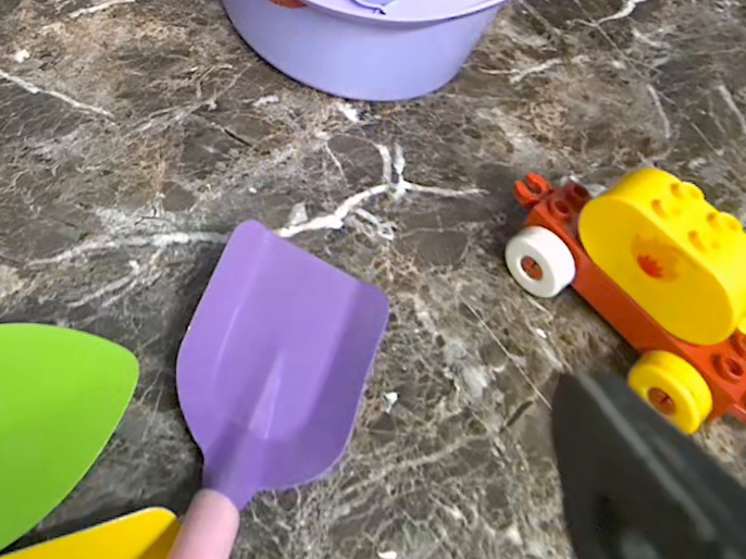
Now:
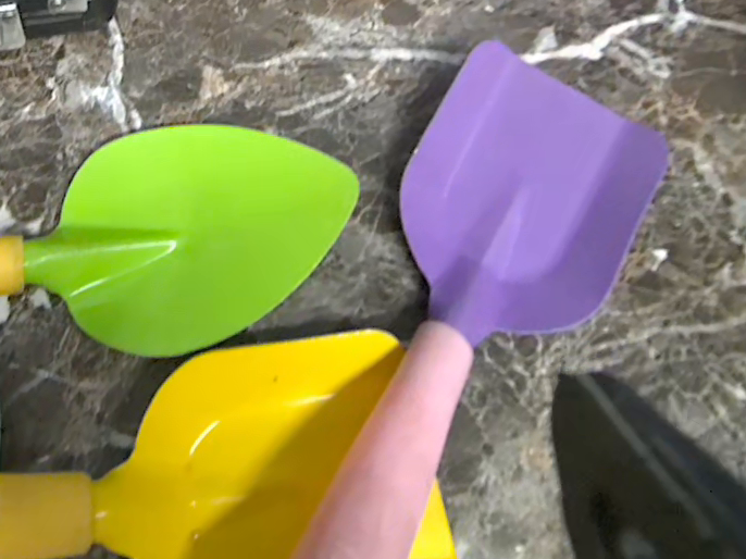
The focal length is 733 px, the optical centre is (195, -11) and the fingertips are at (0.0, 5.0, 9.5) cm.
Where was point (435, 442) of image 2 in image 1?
out of view
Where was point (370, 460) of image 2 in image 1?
out of view
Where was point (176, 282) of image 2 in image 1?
out of view
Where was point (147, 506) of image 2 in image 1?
out of view
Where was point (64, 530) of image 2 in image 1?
out of view
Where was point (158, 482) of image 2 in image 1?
out of view
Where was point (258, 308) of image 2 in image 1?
[45, 504]
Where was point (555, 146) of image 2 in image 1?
[304, 312]
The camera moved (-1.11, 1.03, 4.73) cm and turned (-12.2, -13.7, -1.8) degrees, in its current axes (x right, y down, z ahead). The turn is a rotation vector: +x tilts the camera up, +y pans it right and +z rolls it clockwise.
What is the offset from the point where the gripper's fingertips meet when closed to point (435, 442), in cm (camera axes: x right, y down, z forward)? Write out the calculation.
Same point in image 1: out of view, so can't triangulate
Depth ≈ 20.0 cm
Right of the camera ≈ 6.6 cm
Down from the camera ≈ 11.6 cm
Offset = (right, down, depth) - fingertips = (6.6, 11.6, 20.0) - (0.0, 5.0, 9.5) = (6.6, 6.6, 10.5) cm
Between the fingers? no
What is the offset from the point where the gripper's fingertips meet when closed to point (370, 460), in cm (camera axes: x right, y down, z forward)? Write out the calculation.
Same point in image 1: out of view, so can't triangulate
Depth ≈ 19.4 cm
Right of the camera ≈ 4.7 cm
Down from the camera ≈ 11.7 cm
Offset = (right, down, depth) - fingertips = (4.7, 11.7, 19.4) - (0.0, 5.0, 9.5) = (4.7, 6.7, 9.9) cm
Between the fingers? no
